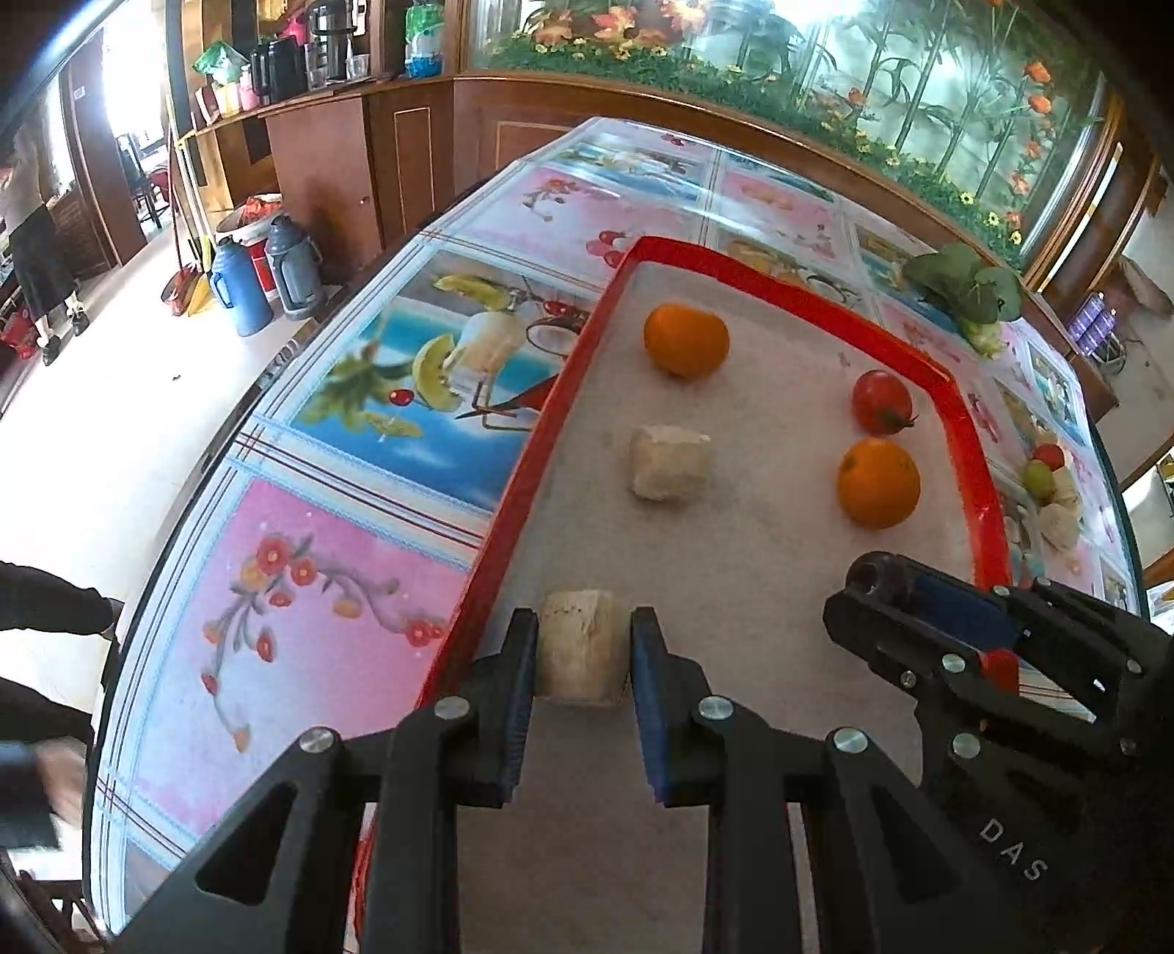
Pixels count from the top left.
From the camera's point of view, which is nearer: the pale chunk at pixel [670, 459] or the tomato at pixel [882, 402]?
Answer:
The pale chunk is nearer.
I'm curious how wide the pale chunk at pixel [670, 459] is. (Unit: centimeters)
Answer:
I'd say 2.5 cm.
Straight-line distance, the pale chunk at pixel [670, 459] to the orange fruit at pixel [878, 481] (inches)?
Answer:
Close to 3.3 in.
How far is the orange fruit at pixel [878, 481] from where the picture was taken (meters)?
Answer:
About 0.141 m from the camera.
